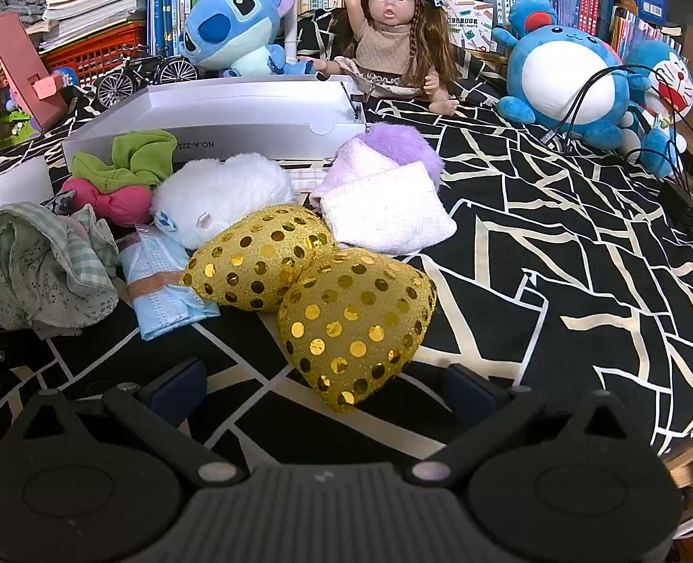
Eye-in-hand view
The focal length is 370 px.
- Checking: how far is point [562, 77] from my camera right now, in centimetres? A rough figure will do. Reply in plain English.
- 40 cm or so.
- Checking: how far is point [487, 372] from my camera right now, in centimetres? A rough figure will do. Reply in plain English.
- 16 cm or so.
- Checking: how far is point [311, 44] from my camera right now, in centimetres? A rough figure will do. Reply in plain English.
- 52 cm or so.
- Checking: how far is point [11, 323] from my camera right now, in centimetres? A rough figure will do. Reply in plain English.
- 13 cm or so.
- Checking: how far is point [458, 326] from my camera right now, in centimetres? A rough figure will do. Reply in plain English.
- 18 cm or so.
